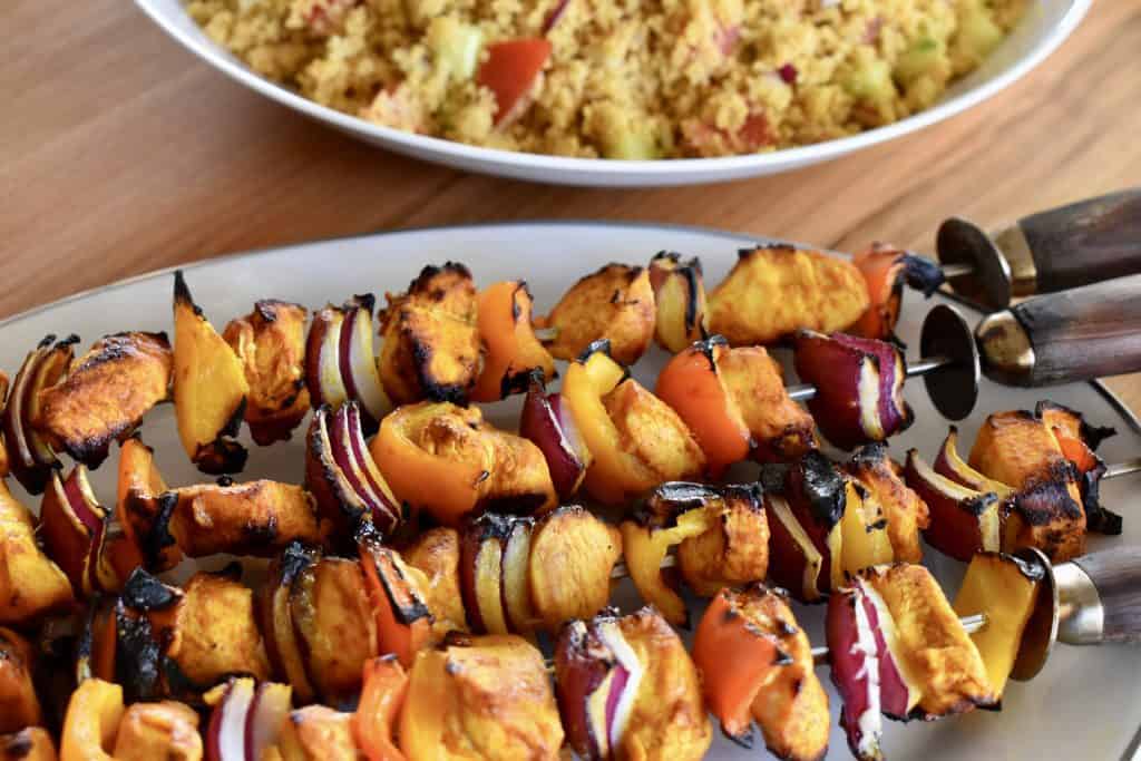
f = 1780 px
how long the red onion slice at column 362, row 363 in real life
Roughly is fine.
4 centimetres.

